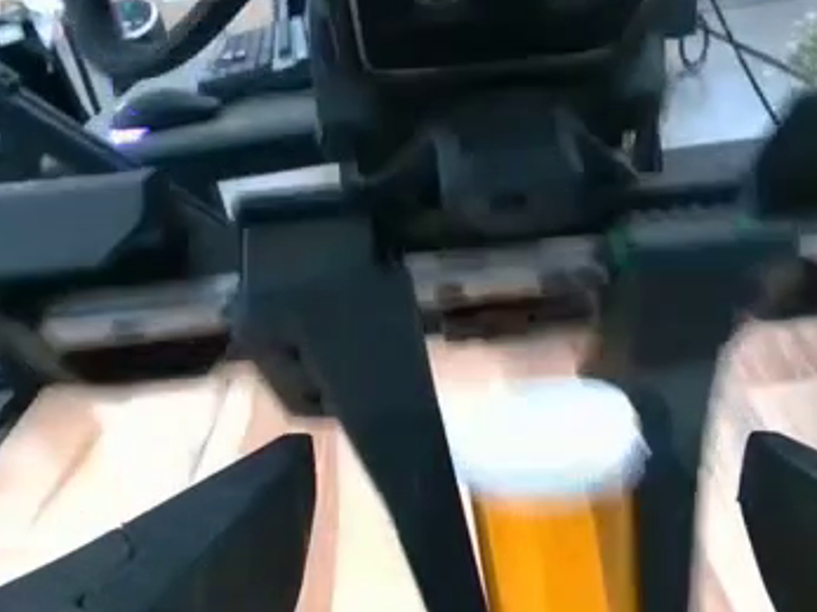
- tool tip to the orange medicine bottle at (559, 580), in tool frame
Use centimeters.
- The hand-frame displacement from the fingertips to the orange medicine bottle at (559, 580) is 0.3 cm right, 1.3 cm down and 0.9 cm back.
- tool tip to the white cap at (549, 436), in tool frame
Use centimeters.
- The hand-frame displacement from the fingertips to the white cap at (549, 436) is 0.2 cm right, 0.5 cm up and 0.1 cm back.
